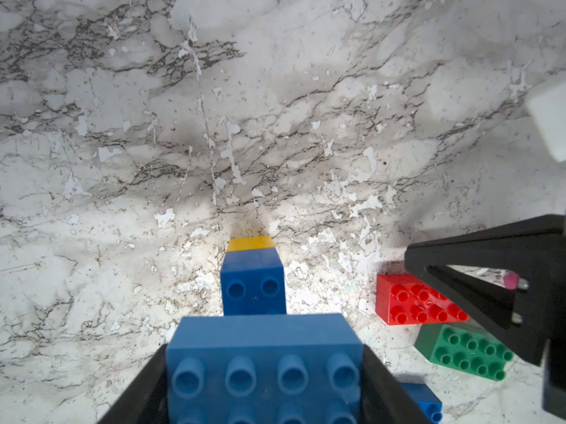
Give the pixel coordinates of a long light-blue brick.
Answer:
(265, 376)

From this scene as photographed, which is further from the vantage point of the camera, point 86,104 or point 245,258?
point 86,104

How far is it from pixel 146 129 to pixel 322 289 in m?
0.182

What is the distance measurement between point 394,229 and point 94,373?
0.890ft

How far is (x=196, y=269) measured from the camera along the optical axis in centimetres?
19.6

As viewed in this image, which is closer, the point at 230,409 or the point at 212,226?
the point at 230,409

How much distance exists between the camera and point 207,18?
17.6 centimetres

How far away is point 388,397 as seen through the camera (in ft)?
0.195

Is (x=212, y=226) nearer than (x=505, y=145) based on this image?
Yes

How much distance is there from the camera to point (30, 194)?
0.559 feet

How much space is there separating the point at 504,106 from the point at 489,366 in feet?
0.647

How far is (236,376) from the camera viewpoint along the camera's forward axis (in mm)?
66

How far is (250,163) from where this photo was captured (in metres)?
0.193

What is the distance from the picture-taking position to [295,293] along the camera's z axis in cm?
21.2

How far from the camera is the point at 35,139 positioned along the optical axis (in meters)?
0.167

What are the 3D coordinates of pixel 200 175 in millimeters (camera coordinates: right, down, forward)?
(-64, -26, 188)

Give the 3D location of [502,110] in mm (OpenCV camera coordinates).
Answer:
(174, -76, 220)

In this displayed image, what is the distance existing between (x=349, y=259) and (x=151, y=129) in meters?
0.182
